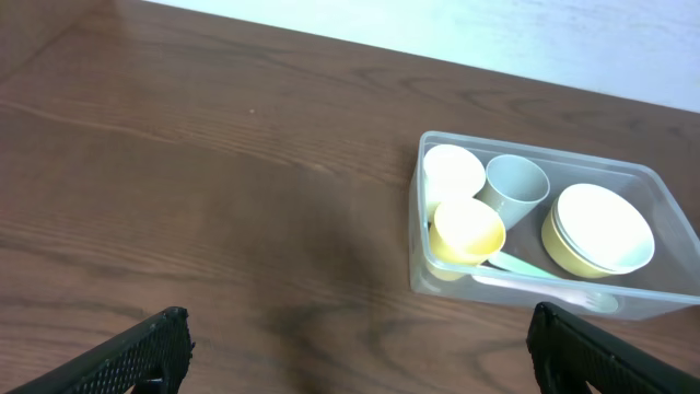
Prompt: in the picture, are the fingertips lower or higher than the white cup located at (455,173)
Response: In the picture, the fingertips appear lower than the white cup located at (455,173).

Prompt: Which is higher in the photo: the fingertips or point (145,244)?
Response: Point (145,244) is higher in the photo.

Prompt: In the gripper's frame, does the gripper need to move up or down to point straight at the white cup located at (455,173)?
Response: Move down.

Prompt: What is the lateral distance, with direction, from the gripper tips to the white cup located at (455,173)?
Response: It comes to 12.3cm to the right.

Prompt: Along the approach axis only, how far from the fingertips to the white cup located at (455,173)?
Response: Roughly 32.3cm.

